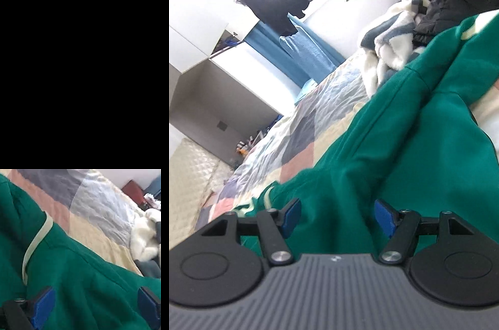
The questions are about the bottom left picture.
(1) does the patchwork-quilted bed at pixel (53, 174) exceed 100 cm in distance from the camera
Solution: Nope
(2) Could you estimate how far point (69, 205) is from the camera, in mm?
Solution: ~518 mm
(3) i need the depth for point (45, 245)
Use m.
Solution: ~0.290 m
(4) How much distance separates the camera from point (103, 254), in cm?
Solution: ~48.4 cm
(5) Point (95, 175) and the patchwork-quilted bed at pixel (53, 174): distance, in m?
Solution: ~0.265 m
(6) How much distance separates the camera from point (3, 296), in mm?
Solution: ~234 mm
